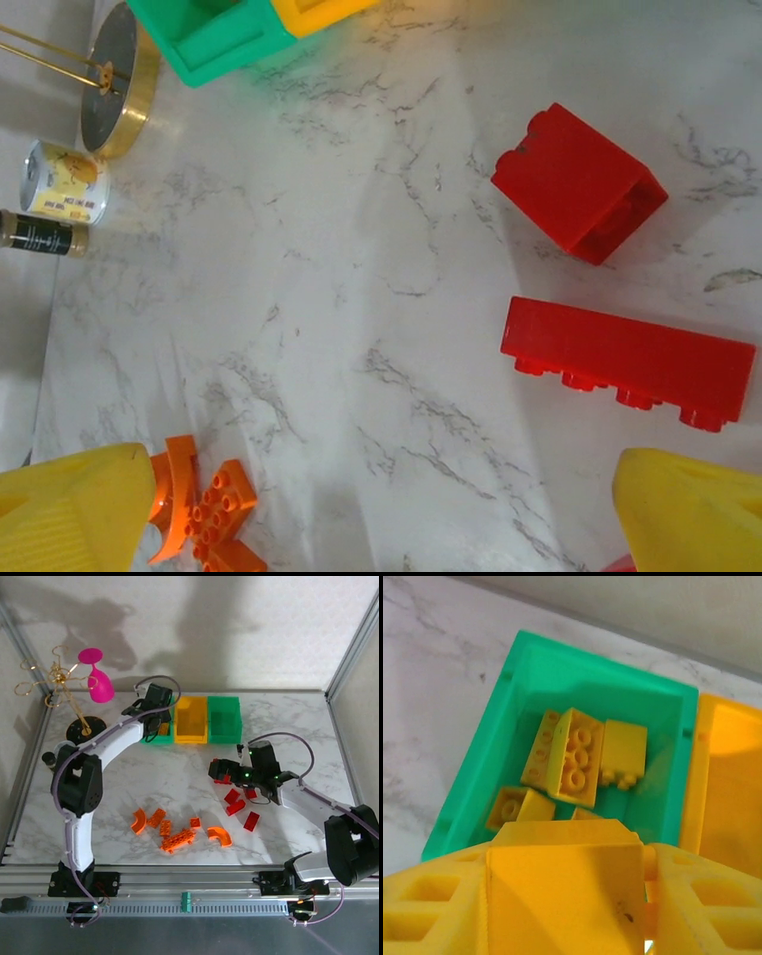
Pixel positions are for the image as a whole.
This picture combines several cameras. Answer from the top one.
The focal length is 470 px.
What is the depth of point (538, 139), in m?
0.151
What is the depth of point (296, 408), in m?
0.263
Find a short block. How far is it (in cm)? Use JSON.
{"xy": [581, 179], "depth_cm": 14.0}
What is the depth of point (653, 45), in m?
0.159
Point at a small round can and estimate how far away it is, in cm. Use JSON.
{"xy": [65, 185], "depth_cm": 46.3}
